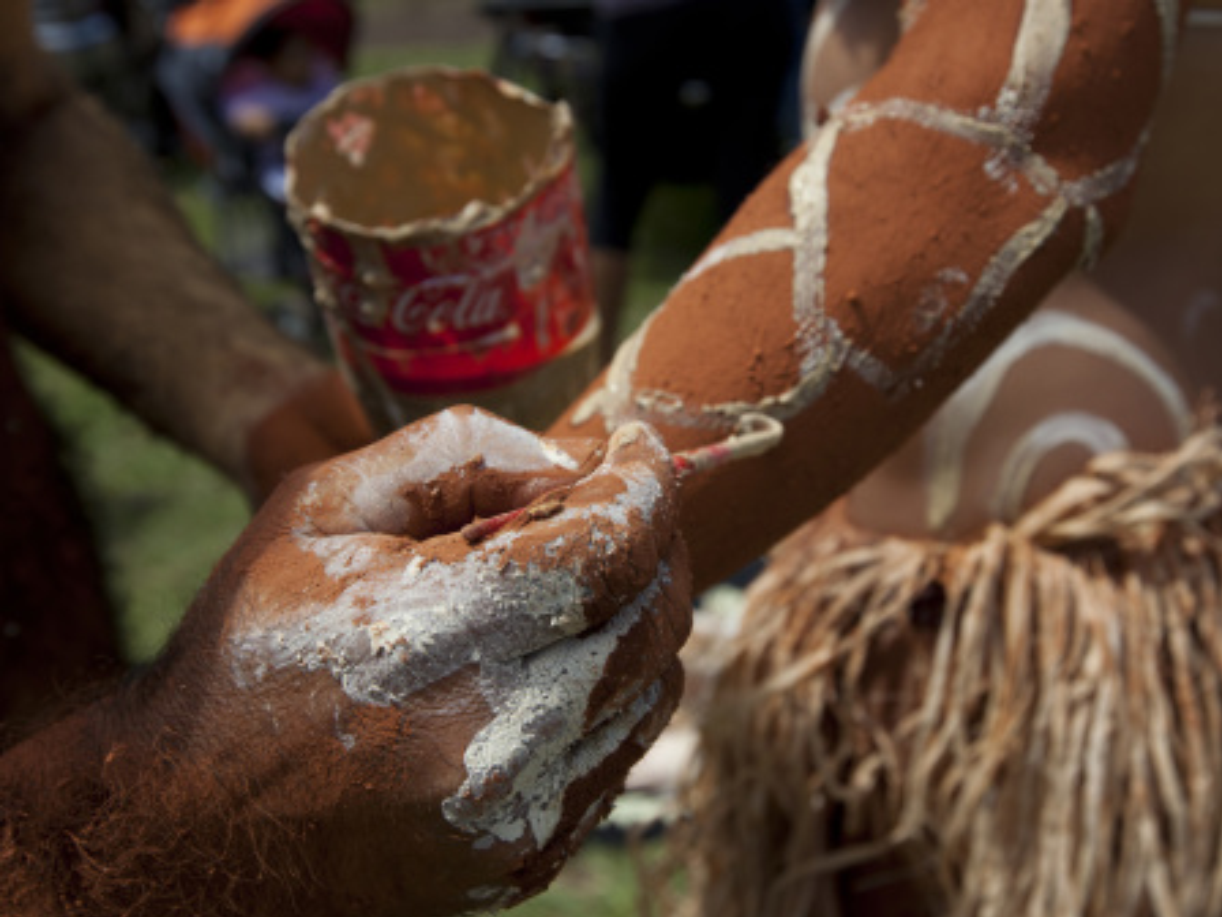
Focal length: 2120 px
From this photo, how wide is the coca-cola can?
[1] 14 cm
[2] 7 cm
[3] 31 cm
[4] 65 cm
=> [2] 7 cm
